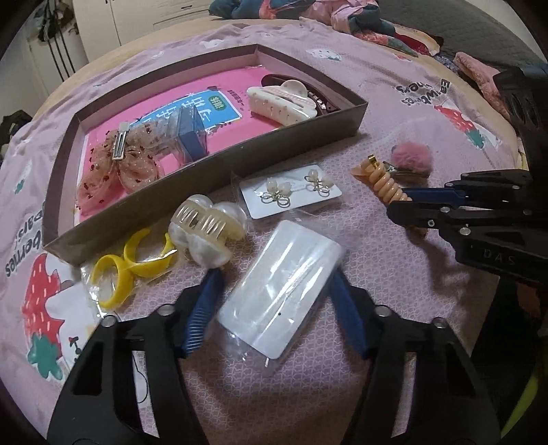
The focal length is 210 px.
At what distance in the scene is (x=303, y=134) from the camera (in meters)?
0.149

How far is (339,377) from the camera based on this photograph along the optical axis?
0.279ft

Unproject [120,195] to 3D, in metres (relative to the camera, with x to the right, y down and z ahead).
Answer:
(-0.131, -0.019, 0.145)

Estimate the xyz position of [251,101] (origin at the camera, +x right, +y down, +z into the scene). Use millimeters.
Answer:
(-21, -114, 184)

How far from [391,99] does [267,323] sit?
1.024ft

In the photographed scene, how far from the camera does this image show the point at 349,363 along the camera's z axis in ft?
0.294

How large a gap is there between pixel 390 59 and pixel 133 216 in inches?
22.62

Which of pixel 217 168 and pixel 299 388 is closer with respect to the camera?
pixel 299 388

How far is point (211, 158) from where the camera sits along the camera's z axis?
0.120 metres

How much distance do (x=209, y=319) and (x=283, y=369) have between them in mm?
47

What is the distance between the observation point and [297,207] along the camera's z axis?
5.27 inches

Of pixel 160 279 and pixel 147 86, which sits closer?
pixel 160 279

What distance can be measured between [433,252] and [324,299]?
9.4 centimetres

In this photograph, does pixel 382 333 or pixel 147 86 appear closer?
pixel 382 333

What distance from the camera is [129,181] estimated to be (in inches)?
5.33

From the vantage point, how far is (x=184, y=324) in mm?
69

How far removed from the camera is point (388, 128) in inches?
7.65

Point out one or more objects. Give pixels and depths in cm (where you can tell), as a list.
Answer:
- blue case (192, 134): 14.1 cm
- brown box (212, 178): 13.4 cm
- earring card (291, 192): 13.7 cm
- clear bag (281, 298)
- dotted bow clip (123, 161): 13.3 cm
